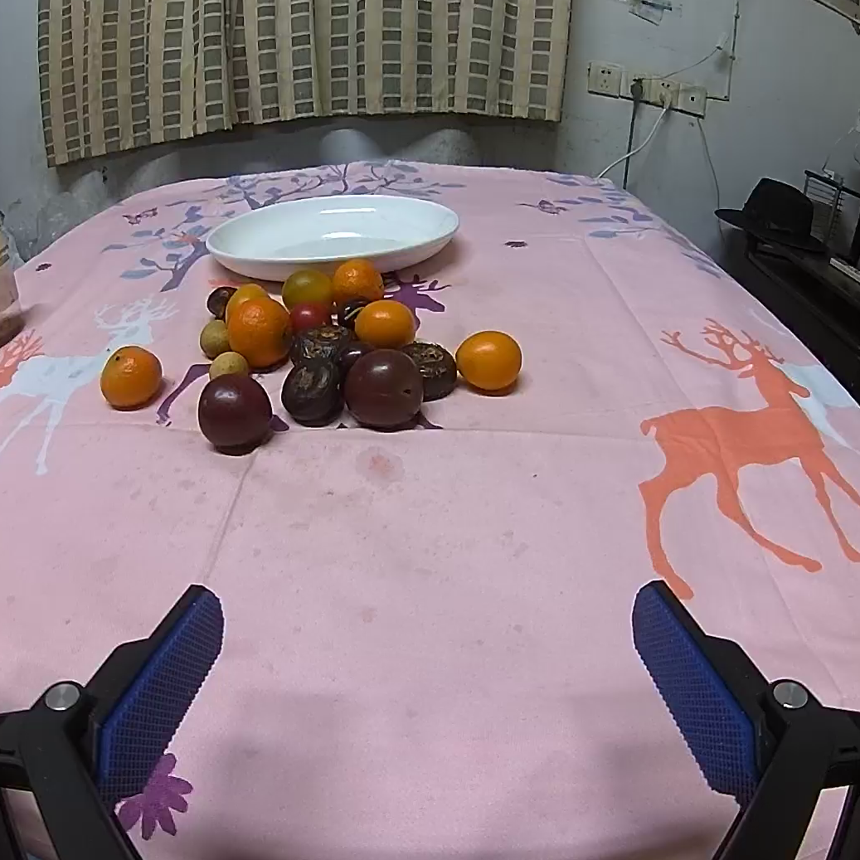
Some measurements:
Query: Distance between the dark red fruit seen at [383, 386] and the white oval plate seen at [272, 240] please
Report lengths in millimetres. Answer in JSON.
Result: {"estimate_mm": 358}
Query: What width must the gripper clear to close on the dark red fruit seen at [383, 386]? Report lengths in millimetres. Answer in JSON.
Result: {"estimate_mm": 41}
Query: Is it the white oval plate or the dark red fruit seen at [383, 386] that's closer to the camera? Answer in JSON.
Result: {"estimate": "dark red fruit"}
